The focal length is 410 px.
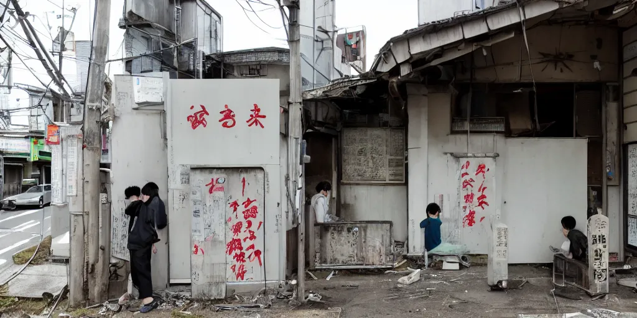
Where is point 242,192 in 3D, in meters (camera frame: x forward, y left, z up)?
(6.55, 1.20, -0.54)

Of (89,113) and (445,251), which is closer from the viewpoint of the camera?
(89,113)

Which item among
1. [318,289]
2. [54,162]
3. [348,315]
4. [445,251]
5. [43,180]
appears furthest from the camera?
[43,180]

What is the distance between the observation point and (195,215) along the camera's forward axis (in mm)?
6480

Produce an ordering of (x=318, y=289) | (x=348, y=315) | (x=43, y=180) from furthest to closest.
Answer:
(x=43, y=180), (x=318, y=289), (x=348, y=315)

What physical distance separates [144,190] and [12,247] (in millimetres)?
8414

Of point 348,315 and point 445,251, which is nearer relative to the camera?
point 348,315

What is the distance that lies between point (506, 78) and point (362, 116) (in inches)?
128

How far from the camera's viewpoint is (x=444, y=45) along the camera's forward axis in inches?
292

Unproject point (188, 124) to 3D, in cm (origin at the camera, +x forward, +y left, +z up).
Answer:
(659, 207, 55)

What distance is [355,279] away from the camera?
311 inches

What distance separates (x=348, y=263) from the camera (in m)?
8.27

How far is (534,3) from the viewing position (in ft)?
22.6

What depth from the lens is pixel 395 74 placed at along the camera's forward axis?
8039mm

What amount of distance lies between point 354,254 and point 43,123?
29827 millimetres

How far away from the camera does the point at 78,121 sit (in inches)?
379

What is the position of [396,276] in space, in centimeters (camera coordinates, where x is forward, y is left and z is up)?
(802, -151, -228)

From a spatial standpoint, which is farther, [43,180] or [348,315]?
[43,180]

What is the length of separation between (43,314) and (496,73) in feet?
31.1

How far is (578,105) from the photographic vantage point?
9.12 m

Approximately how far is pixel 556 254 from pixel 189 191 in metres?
6.40

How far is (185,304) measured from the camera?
639 cm

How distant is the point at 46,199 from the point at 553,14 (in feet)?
85.3
